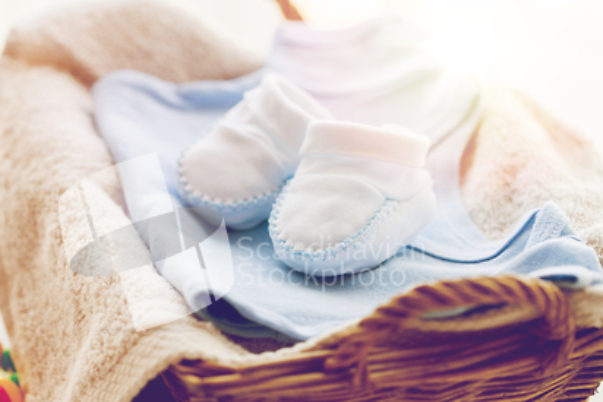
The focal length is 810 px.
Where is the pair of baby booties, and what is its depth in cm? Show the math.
Pixel: (312, 180)
Opposite edges: (189, 148), (432, 215)
Span in pixels = sqrt((432 - 189)^2 + (215 - 148)^2) = 252 px
Real span: about 13.4 cm
Depth = focal length * real span / span in pixels = 810 * 13.4 / 252 = 43.1 cm
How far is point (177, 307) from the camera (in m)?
0.377
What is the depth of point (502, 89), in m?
0.563
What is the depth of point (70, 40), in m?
0.594
